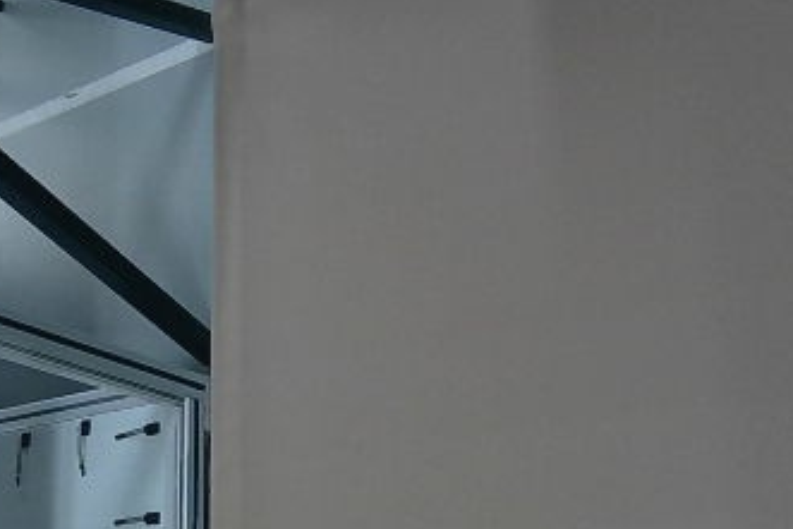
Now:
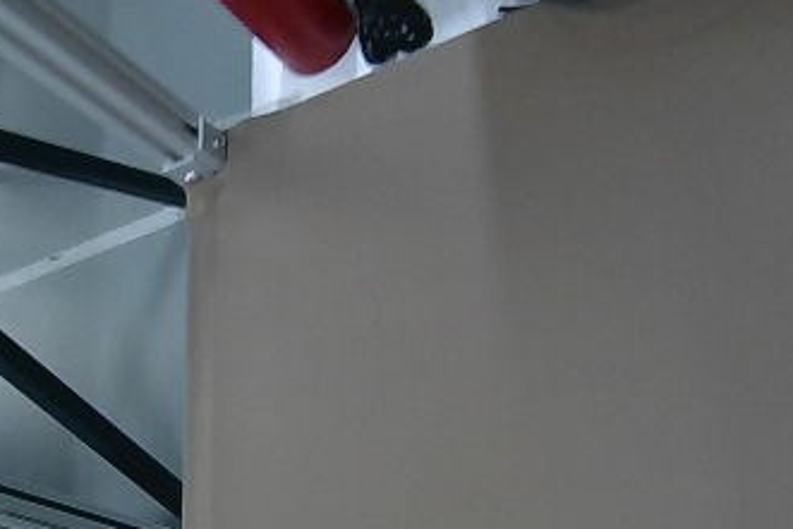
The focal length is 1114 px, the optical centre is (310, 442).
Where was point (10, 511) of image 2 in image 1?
[34, 350]
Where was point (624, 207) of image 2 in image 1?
[684, 1]
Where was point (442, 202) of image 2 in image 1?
[486, 1]
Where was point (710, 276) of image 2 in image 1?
[774, 75]
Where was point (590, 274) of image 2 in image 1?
[644, 76]
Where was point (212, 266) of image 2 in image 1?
[239, 78]
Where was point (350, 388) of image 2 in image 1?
[385, 204]
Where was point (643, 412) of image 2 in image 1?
[696, 223]
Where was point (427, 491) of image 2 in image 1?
[465, 310]
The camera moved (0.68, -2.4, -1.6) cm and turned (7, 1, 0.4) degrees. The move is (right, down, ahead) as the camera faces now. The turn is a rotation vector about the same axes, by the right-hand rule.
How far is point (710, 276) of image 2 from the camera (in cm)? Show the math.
Match in image 1: (774, 75)
Lens distortion: small
Without the rotation = (774, 75) rotated by (-7, -1, -0.4) degrees = (735, 220)
Shift in y = 220 − 276 = -56 px
Pixels from centre = 220 − 442 = -222 px
Depth = (focal length × move down − pixels from centre × move ahead) ÷ shift = (1114 × (-2.4) − (-222) × (-1.6)) ÷ (-56) = (-2673.6 − 355.2) ÷ (-56) = -3028.8 ÷ (-56) = 54.1 cm
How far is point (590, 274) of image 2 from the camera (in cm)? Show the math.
Match in image 1: (644, 76)
Lens distortion: small
Without the rotation = (644, 76) rotated by (-7, -1, -0.4) degrees = (611, 221)
Shift in y = 221 − 274 = -53 px
Pixels from centre = 221 − 442 = -221 px
Depth = (focal length × move down − pixels from centre × move ahead) ÷ shift = (1114 × (-2.4) − (-221) × (-1.6)) ÷ (-53) = (-2673.6 − 353.6) ÷ (-53) = -3027.2 ÷ (-53) = 57.1 cm
